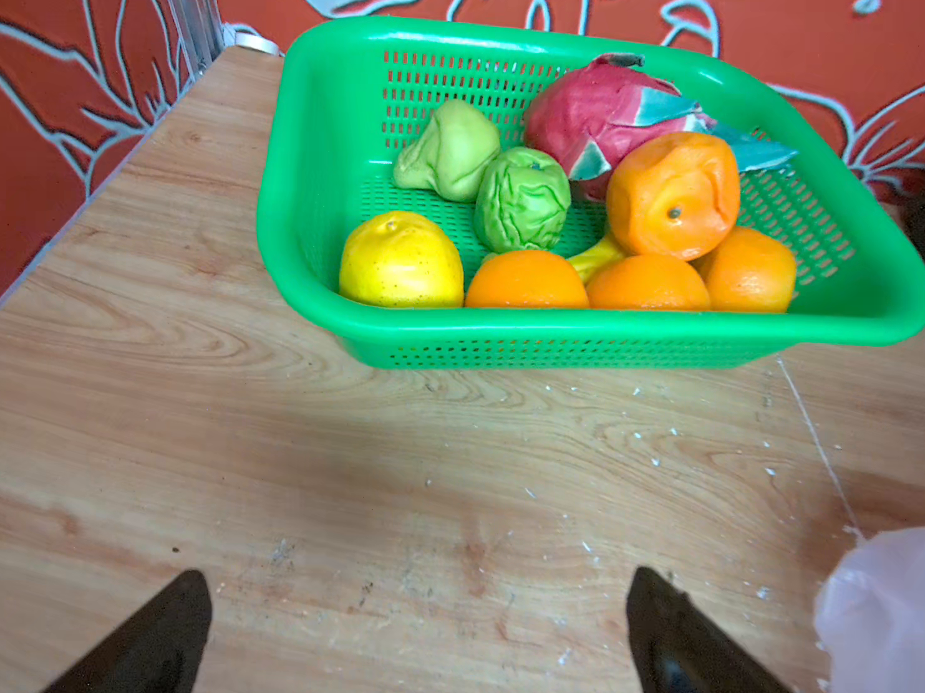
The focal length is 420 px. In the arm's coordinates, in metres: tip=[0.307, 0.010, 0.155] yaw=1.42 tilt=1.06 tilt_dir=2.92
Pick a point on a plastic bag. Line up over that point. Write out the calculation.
Plastic bag: at (910, 601)
Where the gripper would land: (377, 625)
Offset right in the image ≈ 0.255 m
Offset up in the image ≈ 0.006 m
Image right, in the arm's axes = (cos(yaw), sin(yaw)) = (cos(1.42), sin(1.42)) = (0.150, 0.989)
Image up, in the arm's axes = (-sin(yaw), cos(yaw)) = (-0.989, 0.150)
Move = offset right × image right + offset up × image up = 0.255 × (0.150, 0.989) + 0.006 × (-0.989, 0.150) = (0.032, 0.253) m
Goal = tip + move = (0.307, 0.010) + (0.032, 0.253) = (0.339, 0.263) m
Length of the move = √(0.032² + 0.253²) = 0.255 m
Lined up before the move (within 0.02 m)? 0.255 ≥ 0.02, so no
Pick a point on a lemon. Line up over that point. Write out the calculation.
Lemon: at (399, 268)
Where the gripper would land: (377, 625)
Offset right in the image ≈ 0.001 m
Offset up in the image ≈ 0.149 m
Image right, in the arm's axes = (cos(yaw), sin(yaw)) = (cos(1.42), sin(1.42)) = (0.150, 0.989)
Image up, in the arm's axes = (-sin(yaw), cos(yaw)) = (-0.989, 0.150)
Move = offset right × image right + offset up × image up = 0.001 × (0.150, 0.989) + 0.149 × (-0.989, 0.150) = (-0.147, 0.023) m
Goal = tip + move = (0.307, 0.010) + (-0.147, 0.023) = (0.160, 0.033) m
Length of the move = √((-0.147)² + 0.023²) = 0.149 m
Lined up before the move (within 0.02 m)? 0.149 ≥ 0.02, so no
